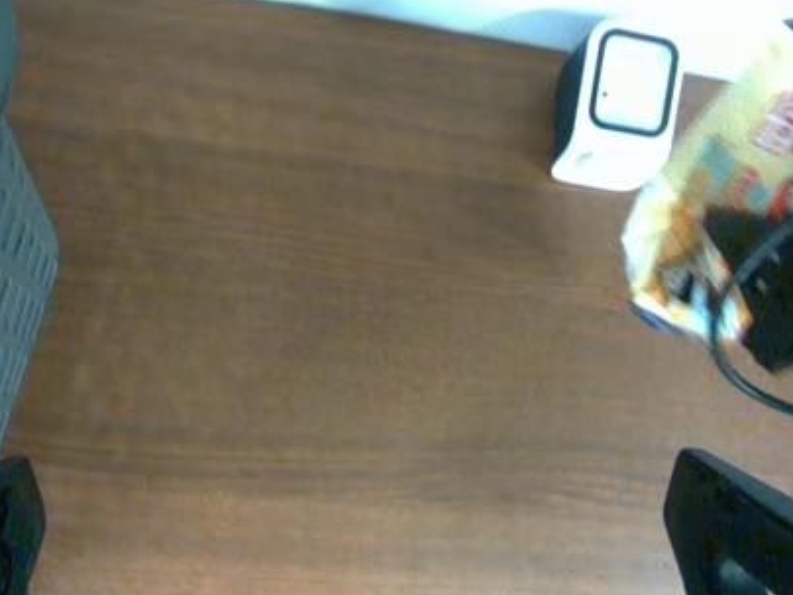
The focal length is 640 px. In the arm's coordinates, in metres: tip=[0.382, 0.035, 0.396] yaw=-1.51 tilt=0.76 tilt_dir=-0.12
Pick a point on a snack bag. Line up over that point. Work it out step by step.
Snack bag: pixel (760, 148)
Where the gripper would land: (265, 462)
Error right in the picture ≈ 0.280 m
Error up in the picture ≈ 0.185 m
Picture right, in the arm's axes = (cos(yaw), sin(yaw)) = (cos(-1.51), sin(-1.51)) = (0.061, -0.998)
Picture up, in the arm's axes = (-sin(yaw), cos(yaw)) = (0.998, 0.061)
Move = error right × picture right + error up × picture up = 0.280 × (0.061, -0.998) + 0.185 × (0.998, 0.061) = (0.202, -0.268) m
Target = tip + move = (0.382, 0.035) + (0.202, -0.268) = (0.584, -0.233) m
Length of the move = √(0.202² + (-0.268)²) = 0.336 m
Already lined up (within 0.02 m)? 0.336 ≥ 0.02, so no
